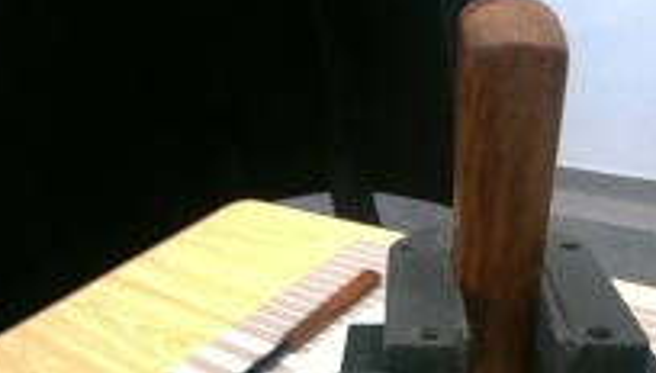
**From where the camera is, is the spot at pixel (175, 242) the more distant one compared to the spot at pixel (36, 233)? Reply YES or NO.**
NO

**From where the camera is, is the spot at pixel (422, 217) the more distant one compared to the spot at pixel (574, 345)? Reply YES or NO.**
YES

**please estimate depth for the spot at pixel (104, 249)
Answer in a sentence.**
In this image, the depth of the spot at pixel (104, 249) is roughly 1.43 meters.

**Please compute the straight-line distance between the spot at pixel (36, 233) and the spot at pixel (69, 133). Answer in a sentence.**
The real-world distance between the spot at pixel (36, 233) and the spot at pixel (69, 133) is approximately 0.19 meters.

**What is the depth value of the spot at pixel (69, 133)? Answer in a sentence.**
The estimated depth of the spot at pixel (69, 133) from the camera is 1.35 meters.

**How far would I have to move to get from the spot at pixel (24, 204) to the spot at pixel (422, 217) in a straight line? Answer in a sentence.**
The straight-line distance between the spot at pixel (24, 204) and the spot at pixel (422, 217) is 1.05 meters.

